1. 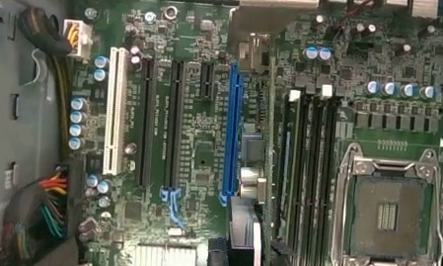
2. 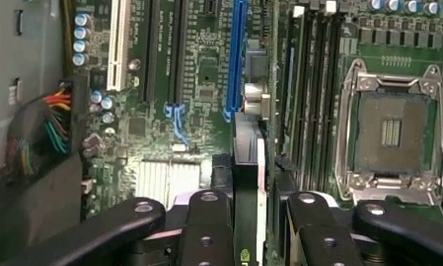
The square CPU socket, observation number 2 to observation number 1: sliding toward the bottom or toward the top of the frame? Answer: Toward the bottom.
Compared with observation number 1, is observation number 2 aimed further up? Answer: No.
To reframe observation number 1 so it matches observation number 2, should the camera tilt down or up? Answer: Down.
